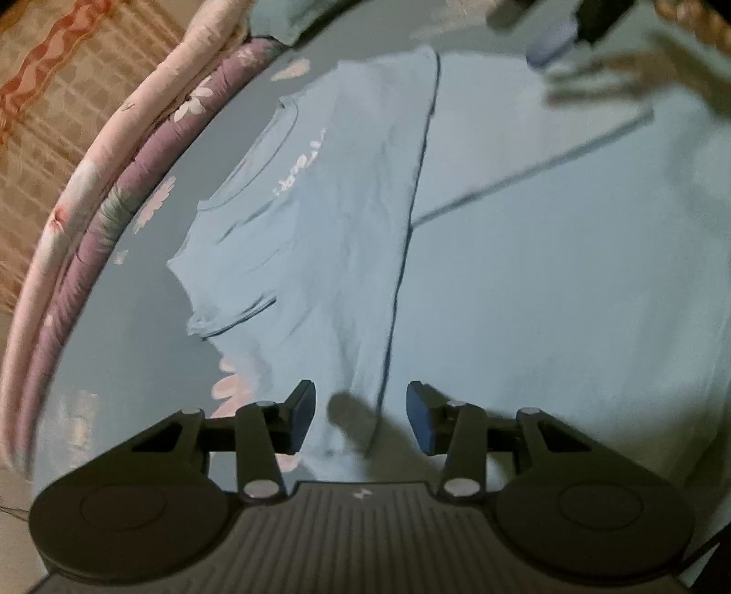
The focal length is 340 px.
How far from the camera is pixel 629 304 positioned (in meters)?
0.121

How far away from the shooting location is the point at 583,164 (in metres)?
0.160

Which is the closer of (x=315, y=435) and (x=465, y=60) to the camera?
(x=315, y=435)

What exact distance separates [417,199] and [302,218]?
10.2cm

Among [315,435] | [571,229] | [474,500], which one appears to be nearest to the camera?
[474,500]

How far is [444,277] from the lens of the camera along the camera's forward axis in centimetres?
17.7

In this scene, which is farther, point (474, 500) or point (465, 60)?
point (465, 60)

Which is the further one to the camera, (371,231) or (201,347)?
(201,347)

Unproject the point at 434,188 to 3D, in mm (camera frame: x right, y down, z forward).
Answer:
(47, -77, 205)

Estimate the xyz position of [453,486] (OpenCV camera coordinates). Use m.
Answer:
(0.019, 0.036, 0.060)

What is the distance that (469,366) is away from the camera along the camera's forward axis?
150 mm

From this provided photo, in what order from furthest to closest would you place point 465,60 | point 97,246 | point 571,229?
point 97,246
point 465,60
point 571,229

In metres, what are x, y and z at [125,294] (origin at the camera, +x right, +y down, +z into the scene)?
(-0.386, -0.024, 0.462)

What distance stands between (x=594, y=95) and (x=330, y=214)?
9.00 inches

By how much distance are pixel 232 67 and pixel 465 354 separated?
87.3 cm

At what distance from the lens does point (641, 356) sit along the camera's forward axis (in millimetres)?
110

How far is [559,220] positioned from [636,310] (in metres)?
0.065

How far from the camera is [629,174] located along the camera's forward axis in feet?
0.463

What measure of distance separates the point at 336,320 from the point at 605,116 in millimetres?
232

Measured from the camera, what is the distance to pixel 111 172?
61.0 cm

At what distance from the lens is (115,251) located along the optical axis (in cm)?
65.0

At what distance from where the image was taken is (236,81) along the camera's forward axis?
664 mm

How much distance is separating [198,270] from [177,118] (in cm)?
58.8
